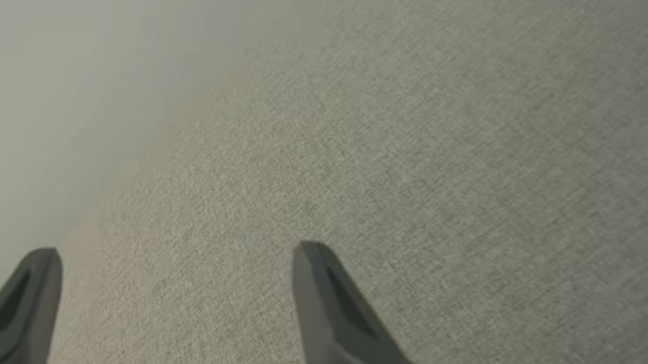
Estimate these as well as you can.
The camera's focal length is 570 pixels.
**Question:** Say the depth of the surface at [360, 108]. Use cm. Reply in plain English.
**Answer:** The range from the camera to the surface at [360, 108] is 27 centimeters.

**Question:** Depth check: which is nearer the camera, the surface at [87, 52] or the surface at [269, 255]? Reply in plain English.
**Answer:** Of the surface at [87, 52] and the surface at [269, 255], the camera is closer to the surface at [269, 255].

**Question:** What is the depth value of the surface at [113, 52]? Use cm. Reply in plain English.
**Answer:** The estimated depth of the surface at [113, 52] from the camera is 72 centimeters.

**Question:** Which one's nearer, the surface at [538, 305] or the surface at [313, 76]? Reply in plain English.
**Answer:** In this photo, of the surface at [538, 305] and the surface at [313, 76], the one closer to the camera is the surface at [538, 305].

**Question:** how far away is the surface at [87, 13] from the camera in this shot
Use cm. Reply in plain English.
**Answer:** The distance between the lens and the surface at [87, 13] is 69 centimeters.

